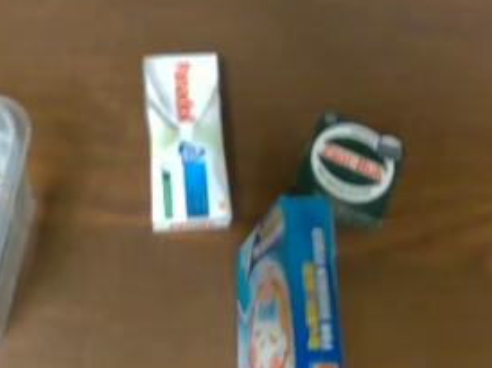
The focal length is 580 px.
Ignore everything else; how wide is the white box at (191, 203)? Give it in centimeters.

4.7 centimeters

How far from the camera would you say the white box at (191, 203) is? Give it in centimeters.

36.7 centimeters

